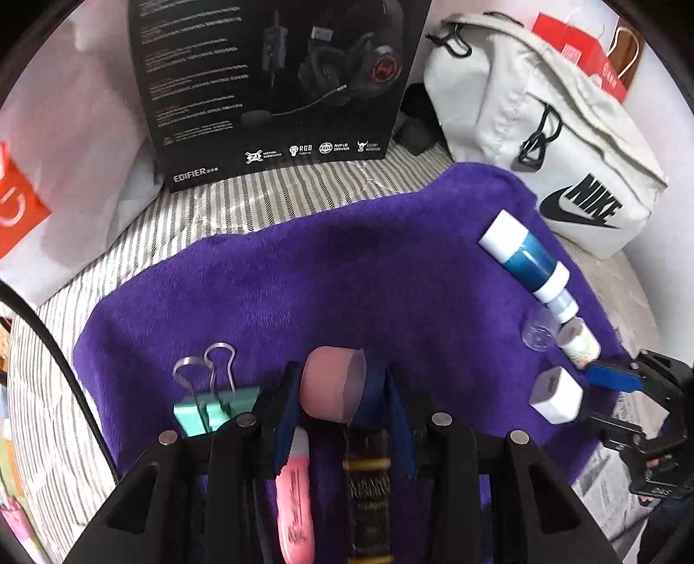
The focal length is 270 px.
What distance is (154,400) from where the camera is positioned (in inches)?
4.03

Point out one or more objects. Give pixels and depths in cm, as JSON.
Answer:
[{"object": "blue-and-white bottle", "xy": [525, 256], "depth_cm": 15.8}, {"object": "white charger plug", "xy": [557, 395], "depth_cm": 11.6}, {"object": "teal binder clip", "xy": [208, 408], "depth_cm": 9.8}, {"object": "black-and-gold battery", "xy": [369, 490], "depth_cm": 9.9}, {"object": "black headset box", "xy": [277, 87], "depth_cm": 14.1}, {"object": "pink highlighter", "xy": [297, 498], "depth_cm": 9.2}]

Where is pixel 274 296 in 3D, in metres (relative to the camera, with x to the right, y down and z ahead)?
(-0.037, -0.003, 0.142)

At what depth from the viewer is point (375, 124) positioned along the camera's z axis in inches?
7.79

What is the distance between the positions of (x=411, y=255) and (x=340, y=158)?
12.4 centimetres

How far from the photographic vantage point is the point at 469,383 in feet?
0.453

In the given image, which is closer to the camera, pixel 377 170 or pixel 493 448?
pixel 493 448

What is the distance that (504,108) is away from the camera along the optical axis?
0.149 meters

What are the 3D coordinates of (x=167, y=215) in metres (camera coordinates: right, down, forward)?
(-0.143, -0.070, 0.174)

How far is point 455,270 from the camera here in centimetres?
17.4

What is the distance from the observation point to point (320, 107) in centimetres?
16.8

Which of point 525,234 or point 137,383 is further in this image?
point 525,234

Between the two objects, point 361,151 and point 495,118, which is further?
point 361,151

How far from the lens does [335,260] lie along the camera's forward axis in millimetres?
153

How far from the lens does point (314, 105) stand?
0.164m

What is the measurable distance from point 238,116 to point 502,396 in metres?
0.263

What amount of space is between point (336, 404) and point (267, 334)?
2.18 inches

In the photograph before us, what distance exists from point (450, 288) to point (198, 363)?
0.159 meters
